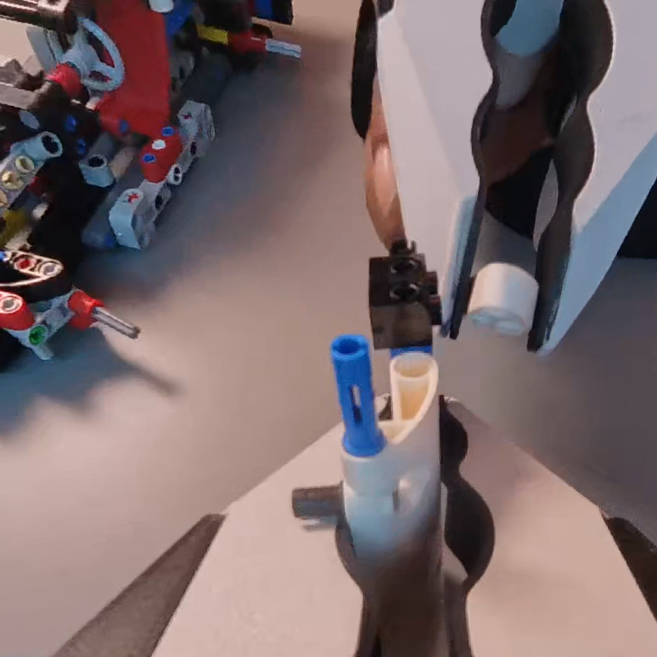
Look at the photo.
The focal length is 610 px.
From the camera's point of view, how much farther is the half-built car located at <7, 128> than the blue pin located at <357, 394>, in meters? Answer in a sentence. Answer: I'd say 0.136 metres.
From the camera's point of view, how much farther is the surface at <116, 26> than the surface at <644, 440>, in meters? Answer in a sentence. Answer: I'd say 0.061 metres.
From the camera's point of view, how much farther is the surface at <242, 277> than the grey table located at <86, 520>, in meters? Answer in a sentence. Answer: I'd say 0.060 metres.
